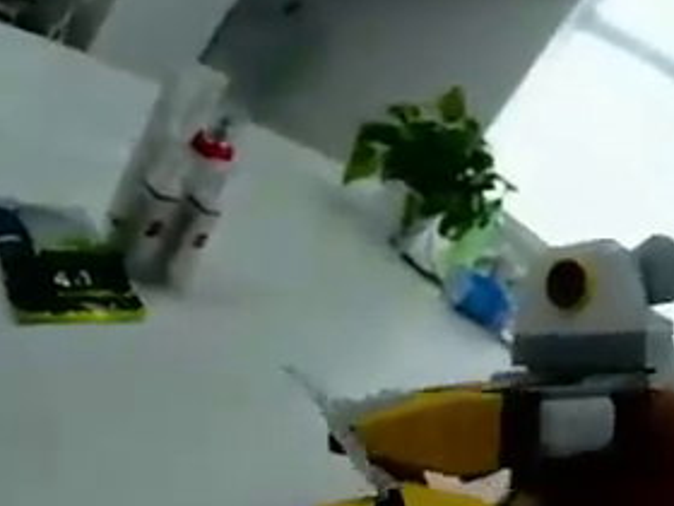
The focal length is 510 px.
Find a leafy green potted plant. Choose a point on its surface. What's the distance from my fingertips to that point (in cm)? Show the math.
Where the fingertips would meet: at (365, 455), depth ~ 12.4 cm
Leafy green potted plant: at (427, 148), depth ~ 111.6 cm
Ahead = object depth - fingertip depth = 111.6 - 12.4 = 99.2 cm
Right of the fingertips ~ 11.8 cm
Down from the fingertips ~ -29.5 cm
Distance = sqrt(ahead**2 + right**2 + down**2) = sqrt(99.2**2 + 11.8**2 + (-29.5)**2) = 104.2 cm
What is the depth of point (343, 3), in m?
3.10
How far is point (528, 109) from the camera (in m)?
2.55
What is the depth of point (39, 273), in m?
0.32
